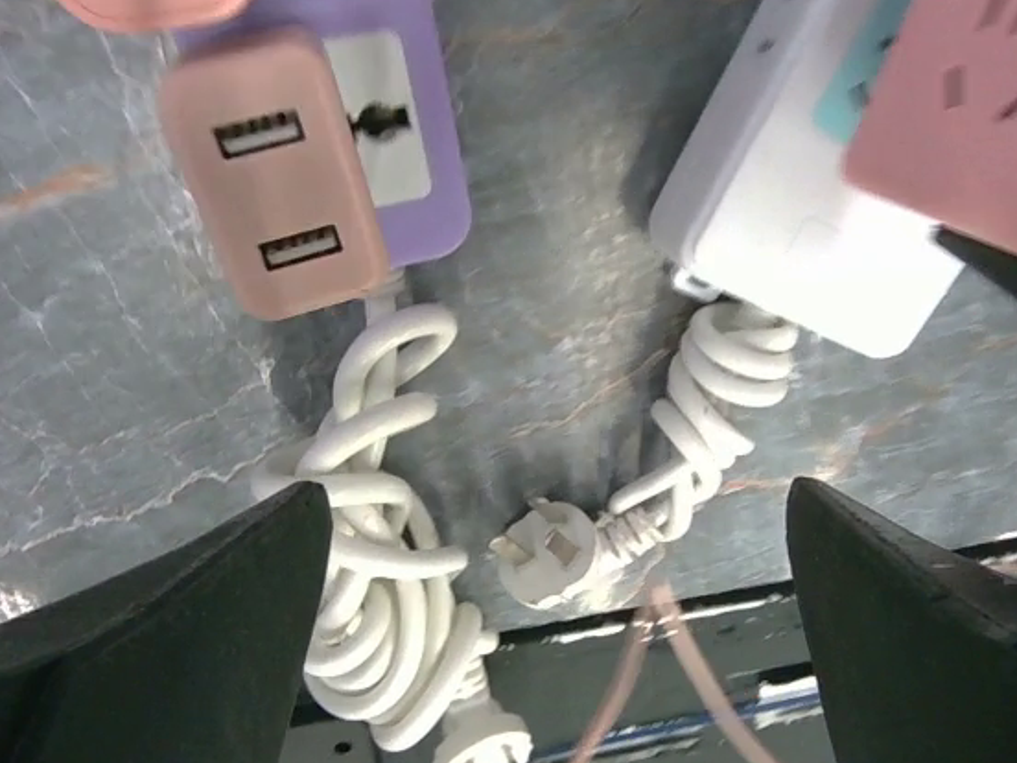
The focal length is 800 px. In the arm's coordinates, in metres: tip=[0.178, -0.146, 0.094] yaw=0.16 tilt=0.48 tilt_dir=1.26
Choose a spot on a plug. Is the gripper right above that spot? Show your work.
Plug: at (485, 749)
Spot straight below the gripper: (486, 337)
Error right in the image ≈ -0.011 m
Error up in the image ≈ -0.132 m
Image right, in the arm's axes = (cos(yaw), sin(yaw)) = (cos(0.16), sin(0.16)) = (0.987, 0.159)
Image up, in the arm's axes = (-sin(yaw), cos(yaw)) = (-0.159, 0.987)
Move = error right · image right + error up · image up = -0.011 · (0.987, 0.159) + (-0.132) · (-0.159, 0.987) = (0.010, -0.132) m
Target = tip + move = (0.178, -0.146) + (0.010, -0.132) = (0.188, -0.278) m
Distance to move = √(0.010² + (-0.132)²) = 0.132 m
Lined up (within 0.02 m)? 0.132 ≥ 0.02, so no
